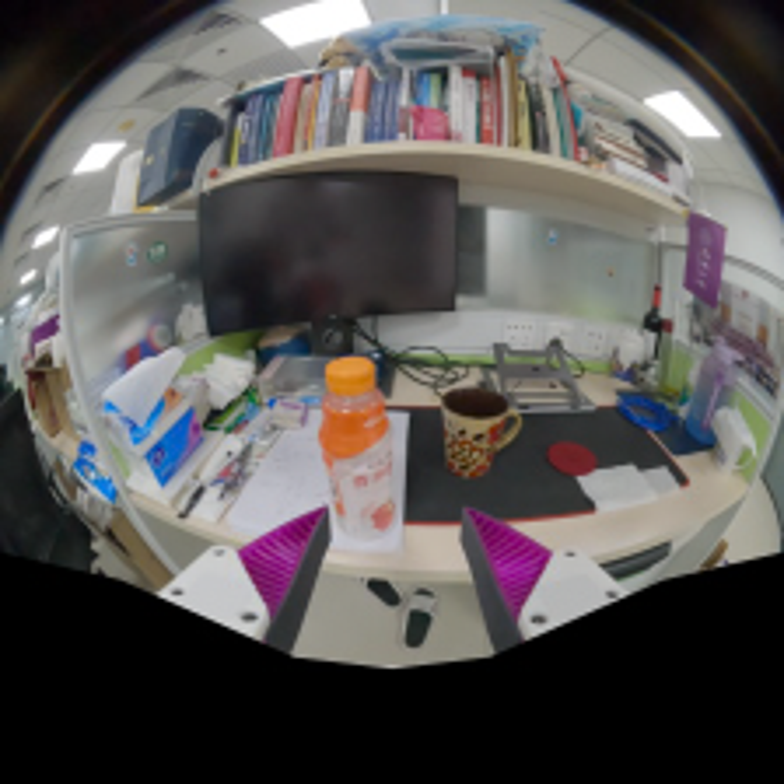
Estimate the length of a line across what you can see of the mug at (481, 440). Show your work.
Physical size ≈ 11.7 cm
Edges: (481, 390), (481, 474)
Size in pixels = 474 - 390 = 84 px
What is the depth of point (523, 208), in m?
0.604
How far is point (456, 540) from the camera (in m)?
0.308
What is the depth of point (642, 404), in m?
0.536
